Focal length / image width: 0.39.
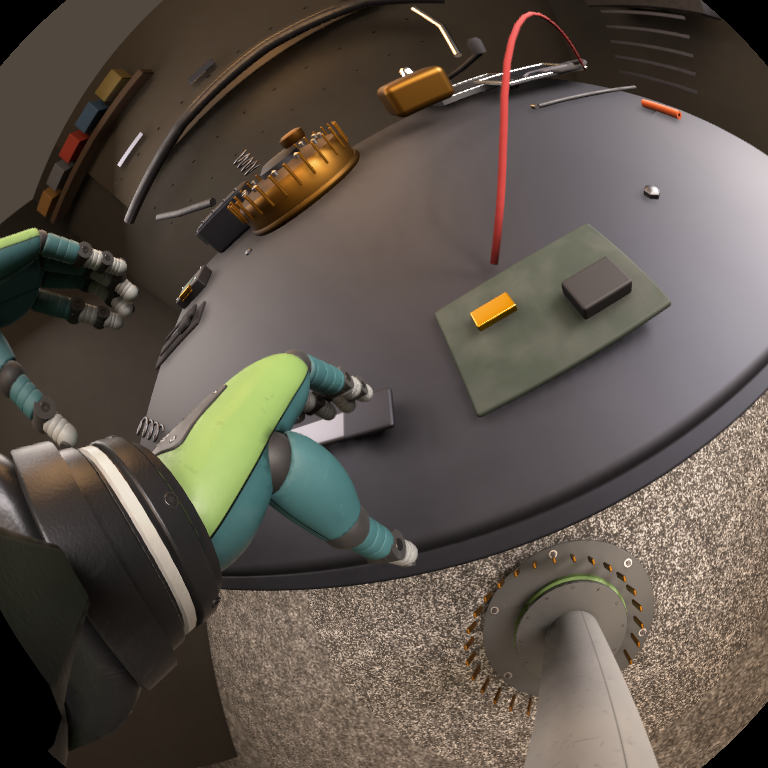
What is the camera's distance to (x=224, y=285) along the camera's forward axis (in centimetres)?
87.3

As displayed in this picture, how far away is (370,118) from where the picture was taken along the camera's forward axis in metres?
1.355

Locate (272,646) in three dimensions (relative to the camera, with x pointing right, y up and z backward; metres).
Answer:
(-0.536, -1.261, -0.981)

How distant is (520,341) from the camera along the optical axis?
0.256 m

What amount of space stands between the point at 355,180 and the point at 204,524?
0.908 m

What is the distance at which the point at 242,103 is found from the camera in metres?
1.084

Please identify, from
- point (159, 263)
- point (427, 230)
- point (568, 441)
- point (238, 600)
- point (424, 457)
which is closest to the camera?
point (568, 441)

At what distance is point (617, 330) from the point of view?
0.200m

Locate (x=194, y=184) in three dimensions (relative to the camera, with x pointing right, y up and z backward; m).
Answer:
(-1.267, 1.334, -1.413)

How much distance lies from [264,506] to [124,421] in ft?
6.946

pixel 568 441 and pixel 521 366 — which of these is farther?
pixel 521 366

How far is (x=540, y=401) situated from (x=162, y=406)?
3.086ft

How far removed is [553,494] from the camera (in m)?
0.200

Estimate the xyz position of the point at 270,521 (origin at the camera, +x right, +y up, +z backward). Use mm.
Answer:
(-141, -171, -329)

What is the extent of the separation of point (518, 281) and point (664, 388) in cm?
18.1

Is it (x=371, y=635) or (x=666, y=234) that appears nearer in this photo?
(x=666, y=234)

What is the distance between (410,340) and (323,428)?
143 millimetres

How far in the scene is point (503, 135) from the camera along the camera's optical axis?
9.76 inches

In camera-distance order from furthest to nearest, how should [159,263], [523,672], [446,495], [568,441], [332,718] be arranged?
1. [159,263]
2. [332,718]
3. [523,672]
4. [446,495]
5. [568,441]

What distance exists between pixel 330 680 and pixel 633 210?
5.413 ft

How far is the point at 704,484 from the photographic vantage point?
51.5cm

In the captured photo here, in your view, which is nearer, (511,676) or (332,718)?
(511,676)

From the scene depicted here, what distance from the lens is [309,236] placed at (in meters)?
0.662
